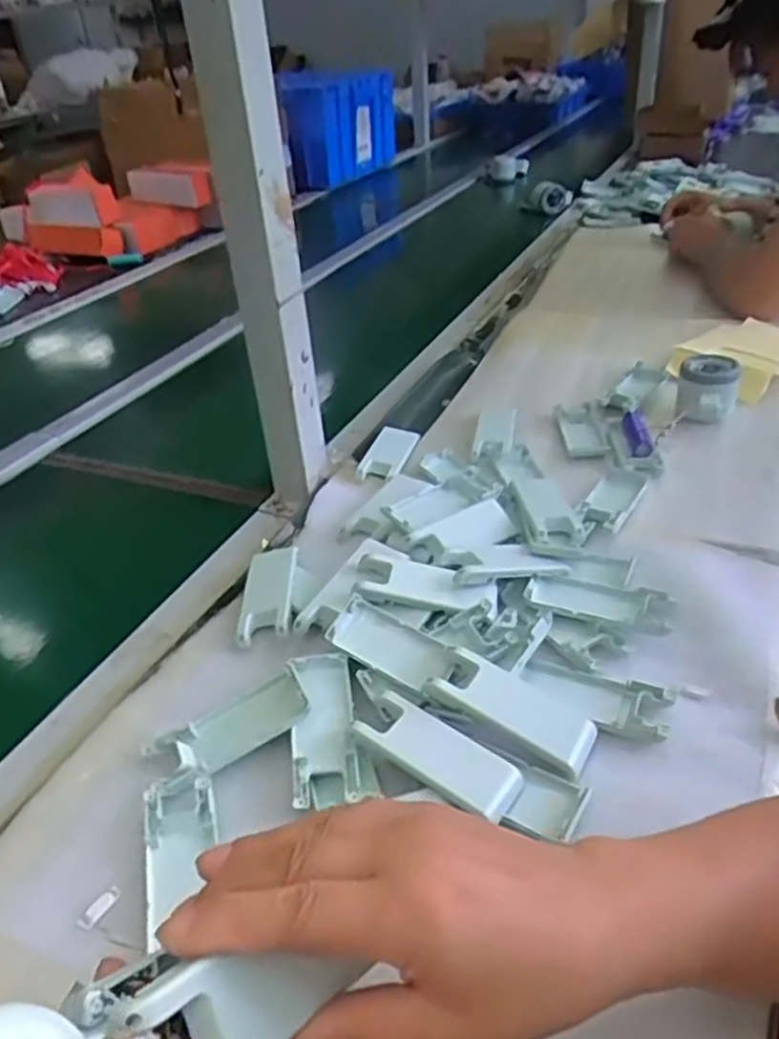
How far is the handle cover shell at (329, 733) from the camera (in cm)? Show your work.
Opposite edges: (304, 657), (336, 806)
Physical size ≈ 9.2 cm
Size in pixels = √((336 − 304)² + (806 − 657)²) = 152 px
Focal length ≈ 750 px
Distance = focal length × physical size / size in pixels = 750 × 9.2 / 152 = 45.4 cm
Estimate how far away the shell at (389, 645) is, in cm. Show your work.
Opposite edges: (337, 617), (447, 678)
Physical size ≈ 8.3 cm
Size in pixels = √((447 − 337)² + (678 − 617)²) = 126 px
Distance = focal length × physical size / size in pixels = 750 × 8.3 / 126 = 49.4 cm
